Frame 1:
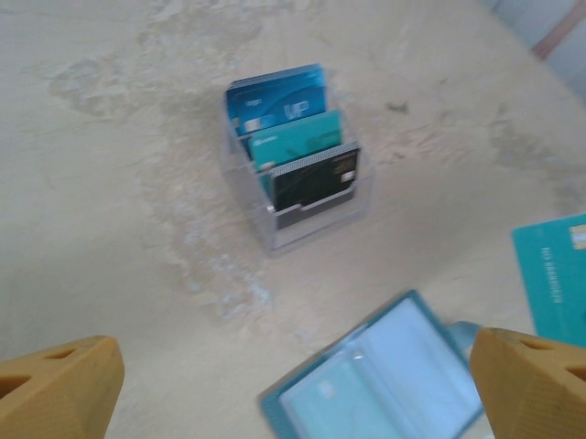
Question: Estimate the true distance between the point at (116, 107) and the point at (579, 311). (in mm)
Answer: 370 millimetres

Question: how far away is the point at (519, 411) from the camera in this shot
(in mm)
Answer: 75 millimetres

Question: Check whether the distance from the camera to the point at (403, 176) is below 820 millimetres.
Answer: yes

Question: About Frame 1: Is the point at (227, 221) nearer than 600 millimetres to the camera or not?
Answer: yes

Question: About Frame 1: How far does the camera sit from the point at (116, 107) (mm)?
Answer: 332 millimetres

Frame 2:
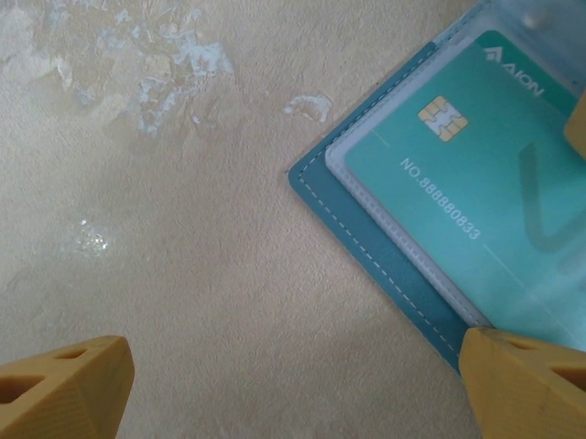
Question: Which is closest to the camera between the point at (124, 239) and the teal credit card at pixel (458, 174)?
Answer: the teal credit card at pixel (458, 174)

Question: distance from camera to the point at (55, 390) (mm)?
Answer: 66 millimetres

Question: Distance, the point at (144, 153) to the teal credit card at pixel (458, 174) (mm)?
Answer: 104 millimetres

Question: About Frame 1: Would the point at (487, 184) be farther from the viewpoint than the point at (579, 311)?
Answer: yes

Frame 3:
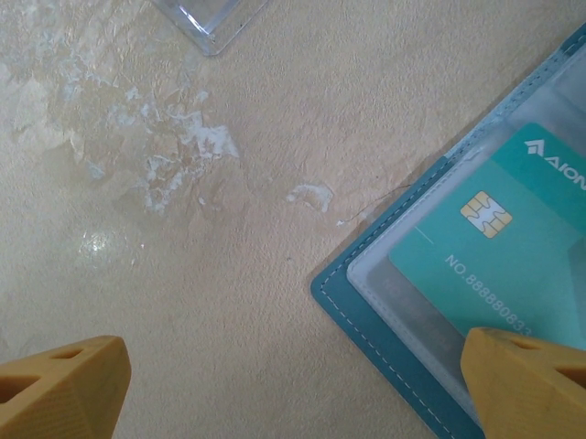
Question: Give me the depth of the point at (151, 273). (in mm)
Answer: 133 millimetres

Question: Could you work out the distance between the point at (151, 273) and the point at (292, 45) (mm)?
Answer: 98 millimetres

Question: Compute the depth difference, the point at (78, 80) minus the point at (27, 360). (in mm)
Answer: 74 millimetres

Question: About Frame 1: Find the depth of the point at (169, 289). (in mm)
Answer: 267 millimetres

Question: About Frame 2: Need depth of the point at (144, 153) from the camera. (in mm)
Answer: 129 millimetres

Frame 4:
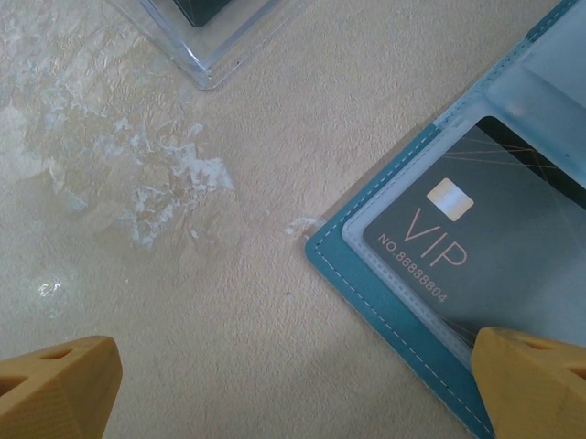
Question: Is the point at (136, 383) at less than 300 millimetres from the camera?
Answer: yes

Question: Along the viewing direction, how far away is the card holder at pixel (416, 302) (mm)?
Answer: 103 millimetres

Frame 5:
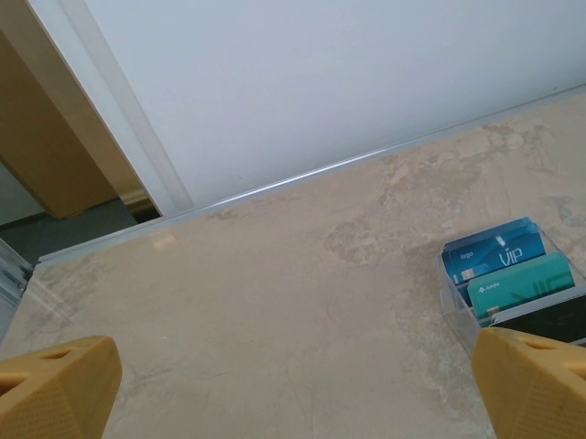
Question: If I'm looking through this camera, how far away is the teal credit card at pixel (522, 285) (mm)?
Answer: 306 millimetres

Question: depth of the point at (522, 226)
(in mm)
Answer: 325 millimetres

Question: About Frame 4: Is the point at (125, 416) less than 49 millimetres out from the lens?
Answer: no

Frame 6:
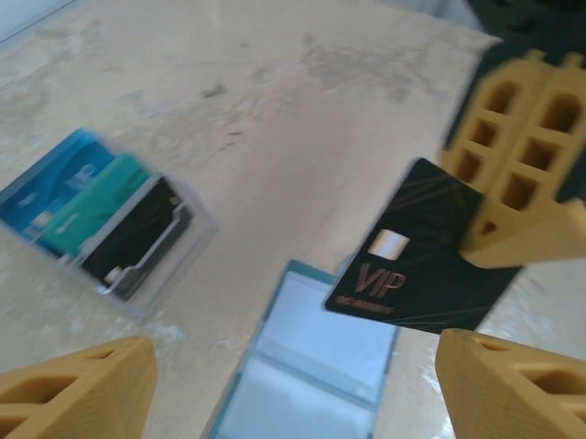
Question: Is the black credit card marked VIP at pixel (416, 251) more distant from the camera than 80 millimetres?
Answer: yes

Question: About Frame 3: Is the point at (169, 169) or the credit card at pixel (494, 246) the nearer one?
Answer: the credit card at pixel (494, 246)

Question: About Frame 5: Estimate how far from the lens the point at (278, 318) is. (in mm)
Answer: 400 millimetres

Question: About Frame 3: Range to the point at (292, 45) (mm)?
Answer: 127 millimetres

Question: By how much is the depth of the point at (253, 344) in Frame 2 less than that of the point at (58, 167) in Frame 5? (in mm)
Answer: 1889 millimetres

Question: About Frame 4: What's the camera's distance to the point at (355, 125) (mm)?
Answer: 123 millimetres

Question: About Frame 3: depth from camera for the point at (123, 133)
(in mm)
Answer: 142 millimetres

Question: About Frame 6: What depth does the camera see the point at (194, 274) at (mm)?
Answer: 305 millimetres

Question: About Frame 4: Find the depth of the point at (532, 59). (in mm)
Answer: 114 millimetres

